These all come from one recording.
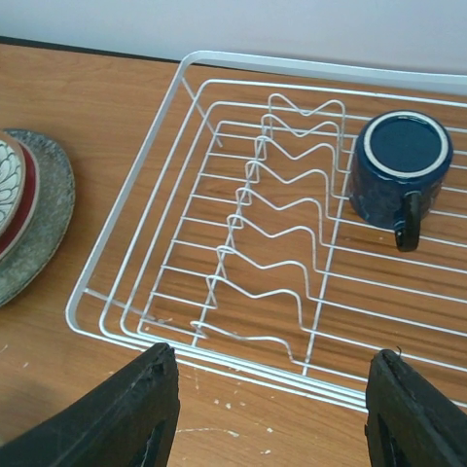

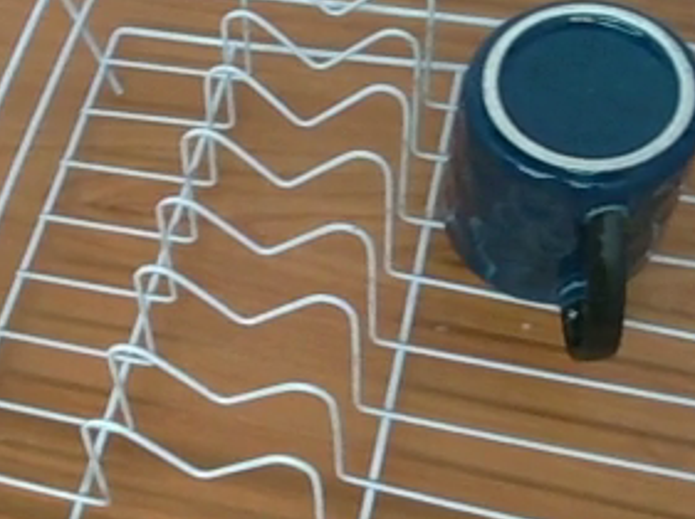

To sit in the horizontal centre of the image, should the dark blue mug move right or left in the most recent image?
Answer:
Left.
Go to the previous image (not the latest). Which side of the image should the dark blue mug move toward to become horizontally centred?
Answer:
Left.
